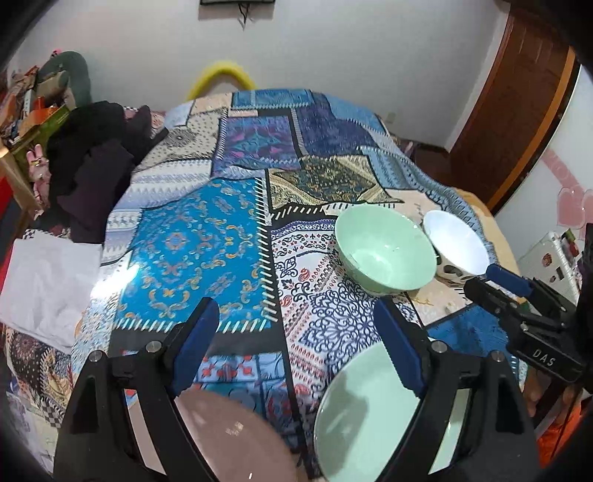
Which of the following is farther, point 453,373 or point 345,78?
point 345,78

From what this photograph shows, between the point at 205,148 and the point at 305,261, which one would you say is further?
the point at 205,148

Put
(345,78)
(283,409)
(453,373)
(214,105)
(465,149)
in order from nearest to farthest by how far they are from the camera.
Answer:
(453,373), (283,409), (214,105), (345,78), (465,149)

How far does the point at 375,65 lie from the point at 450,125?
3.520 feet

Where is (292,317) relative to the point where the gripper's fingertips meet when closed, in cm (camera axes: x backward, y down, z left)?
(-10.7, 4.9, 0.5)

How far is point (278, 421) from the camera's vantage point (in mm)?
162

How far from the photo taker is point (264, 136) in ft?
1.689

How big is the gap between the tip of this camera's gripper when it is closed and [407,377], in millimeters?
78

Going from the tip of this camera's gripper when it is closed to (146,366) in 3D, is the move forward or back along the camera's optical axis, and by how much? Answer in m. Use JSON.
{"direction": "back", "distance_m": 0.072}

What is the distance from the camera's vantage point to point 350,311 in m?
0.230

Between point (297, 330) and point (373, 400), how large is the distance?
10.9 cm

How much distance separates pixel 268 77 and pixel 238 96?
0.722m

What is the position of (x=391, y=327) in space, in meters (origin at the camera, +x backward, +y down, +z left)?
(-0.090, 0.039, -0.042)

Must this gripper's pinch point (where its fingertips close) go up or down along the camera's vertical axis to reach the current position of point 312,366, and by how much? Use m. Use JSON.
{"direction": "down", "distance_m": 0.087}

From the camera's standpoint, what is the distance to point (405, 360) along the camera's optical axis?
0.072 m

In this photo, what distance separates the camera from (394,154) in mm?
509

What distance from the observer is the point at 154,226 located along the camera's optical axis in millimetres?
316

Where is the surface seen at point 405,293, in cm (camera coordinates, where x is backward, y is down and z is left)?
(-26.2, 6.8, -13.8)

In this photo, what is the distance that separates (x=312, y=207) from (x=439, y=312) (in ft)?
0.759

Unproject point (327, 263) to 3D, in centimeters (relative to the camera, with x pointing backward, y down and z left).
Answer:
(-27.1, 2.8, -3.7)

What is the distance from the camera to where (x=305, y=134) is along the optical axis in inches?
20.62

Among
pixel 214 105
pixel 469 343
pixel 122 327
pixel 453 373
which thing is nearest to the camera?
pixel 453 373

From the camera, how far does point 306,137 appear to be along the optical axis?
0.518 m

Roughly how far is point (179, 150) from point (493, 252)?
67.9 centimetres

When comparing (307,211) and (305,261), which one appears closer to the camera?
(305,261)

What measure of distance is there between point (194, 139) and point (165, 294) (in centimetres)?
42.4

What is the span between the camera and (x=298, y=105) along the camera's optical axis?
0.580 m
